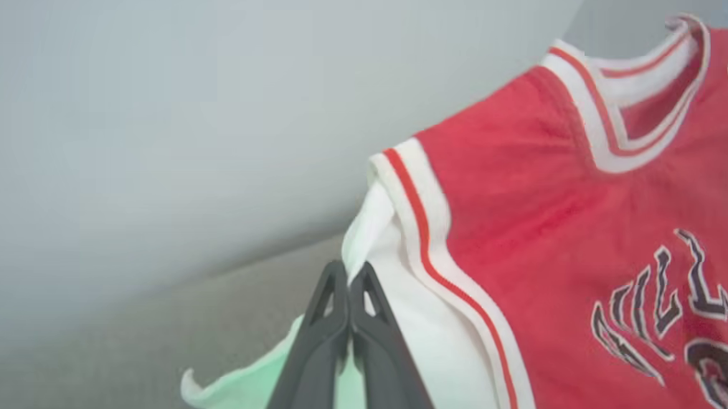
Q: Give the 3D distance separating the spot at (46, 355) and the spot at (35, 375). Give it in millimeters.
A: approx 13 mm
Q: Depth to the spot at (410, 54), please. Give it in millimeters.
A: It's about 355 mm away.
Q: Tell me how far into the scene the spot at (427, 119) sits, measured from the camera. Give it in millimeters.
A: 435 mm, roughly.
